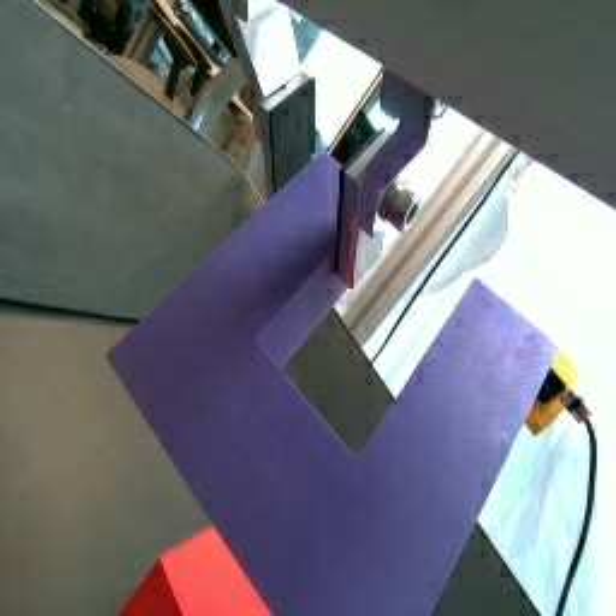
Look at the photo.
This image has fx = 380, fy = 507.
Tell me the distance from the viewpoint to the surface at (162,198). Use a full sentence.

The camera is separated from the surface at (162,198) by 473 mm.

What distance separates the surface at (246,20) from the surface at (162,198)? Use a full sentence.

The 3D distance between the surface at (246,20) and the surface at (162,198) comes to 395 mm.

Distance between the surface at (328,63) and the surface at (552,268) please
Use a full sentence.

The distance of the surface at (328,63) from the surface at (552,268) is about 2781 mm.

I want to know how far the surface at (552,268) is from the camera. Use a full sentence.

The surface at (552,268) appears at a camera distance of 524 mm.

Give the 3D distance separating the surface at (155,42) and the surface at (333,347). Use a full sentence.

A string stretched from the surface at (155,42) to the surface at (333,347) would measure 3374 mm.

